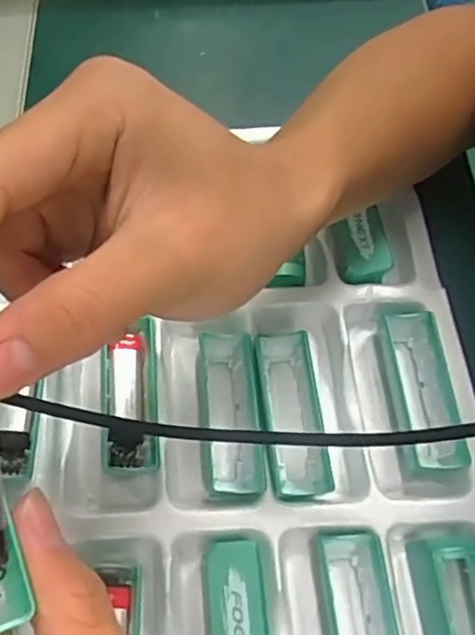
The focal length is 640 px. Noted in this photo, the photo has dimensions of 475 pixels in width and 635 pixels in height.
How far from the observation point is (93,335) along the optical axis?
150mm

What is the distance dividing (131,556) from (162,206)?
21.8 centimetres

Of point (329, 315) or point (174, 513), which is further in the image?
point (329, 315)

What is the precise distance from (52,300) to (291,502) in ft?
0.679

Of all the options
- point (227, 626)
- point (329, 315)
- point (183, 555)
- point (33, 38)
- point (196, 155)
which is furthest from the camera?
point (33, 38)

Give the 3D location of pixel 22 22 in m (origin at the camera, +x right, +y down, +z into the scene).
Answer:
(-0.161, -0.222, 0.444)

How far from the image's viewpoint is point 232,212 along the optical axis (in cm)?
17.3

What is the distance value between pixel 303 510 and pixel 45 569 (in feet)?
0.598

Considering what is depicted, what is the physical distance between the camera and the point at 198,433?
0.295 m

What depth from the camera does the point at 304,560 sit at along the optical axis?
329mm

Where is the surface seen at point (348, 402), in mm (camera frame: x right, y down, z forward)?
(57, 43, 352)

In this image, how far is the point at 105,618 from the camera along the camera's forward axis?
0.156 m

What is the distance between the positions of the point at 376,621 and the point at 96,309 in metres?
0.236

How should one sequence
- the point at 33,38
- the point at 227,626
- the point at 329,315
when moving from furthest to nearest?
the point at 33,38 > the point at 329,315 > the point at 227,626

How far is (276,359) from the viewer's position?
0.358 meters

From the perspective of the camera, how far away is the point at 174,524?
31.2 centimetres

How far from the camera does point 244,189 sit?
0.177 metres

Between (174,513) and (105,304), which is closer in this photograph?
(105,304)

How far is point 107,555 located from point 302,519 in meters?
0.096

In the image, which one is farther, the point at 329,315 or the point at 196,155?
the point at 329,315

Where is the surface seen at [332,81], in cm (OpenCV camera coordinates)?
(4.3, -10.8, 28.9)

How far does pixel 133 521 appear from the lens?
12.23 inches

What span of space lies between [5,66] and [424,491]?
38.1 cm
